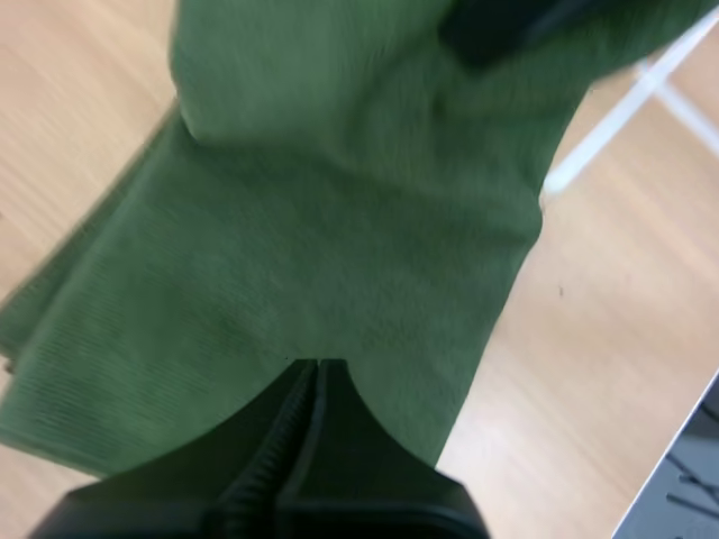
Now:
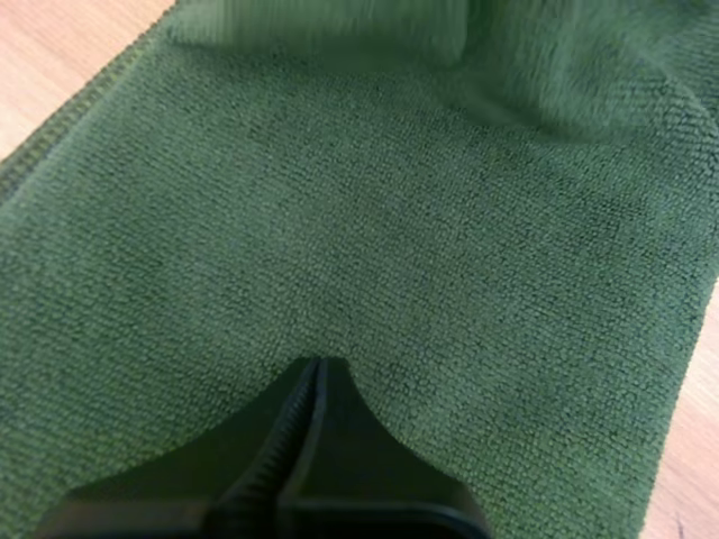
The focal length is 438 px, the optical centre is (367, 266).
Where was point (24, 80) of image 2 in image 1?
out of view
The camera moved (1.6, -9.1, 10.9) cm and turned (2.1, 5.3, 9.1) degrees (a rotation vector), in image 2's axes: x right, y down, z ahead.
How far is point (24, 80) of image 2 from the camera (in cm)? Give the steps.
In image 1: out of view, so can't triangulate
Estimated depth: about 12.6 cm
